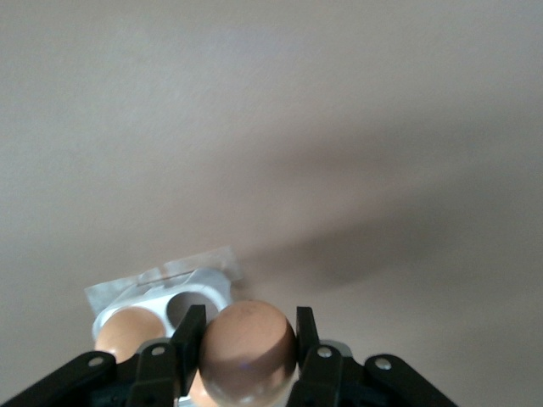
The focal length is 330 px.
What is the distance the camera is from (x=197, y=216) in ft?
0.834

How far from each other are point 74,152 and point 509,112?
31.7 centimetres

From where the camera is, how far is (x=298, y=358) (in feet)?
0.432

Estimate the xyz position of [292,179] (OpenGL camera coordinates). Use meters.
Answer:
(0.014, 0.019, -0.245)

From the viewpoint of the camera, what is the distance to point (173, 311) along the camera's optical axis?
0.253 metres

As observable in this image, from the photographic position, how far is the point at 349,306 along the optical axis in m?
0.269

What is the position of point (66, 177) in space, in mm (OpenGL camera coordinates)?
(-159, 21, -250)

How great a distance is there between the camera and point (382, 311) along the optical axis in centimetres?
26.9

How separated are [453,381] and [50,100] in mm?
397

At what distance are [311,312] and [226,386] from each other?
4.7 cm

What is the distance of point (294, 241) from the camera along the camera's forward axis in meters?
0.257

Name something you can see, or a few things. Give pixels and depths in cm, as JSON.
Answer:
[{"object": "egg", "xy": [249, 352], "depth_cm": 12.6}]

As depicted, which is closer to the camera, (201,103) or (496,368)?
(201,103)

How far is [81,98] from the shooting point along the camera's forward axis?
0.235m

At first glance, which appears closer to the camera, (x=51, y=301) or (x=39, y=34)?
(x=39, y=34)

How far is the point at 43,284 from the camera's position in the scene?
0.274 m

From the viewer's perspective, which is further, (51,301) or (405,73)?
(51,301)

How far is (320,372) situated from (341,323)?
180 mm
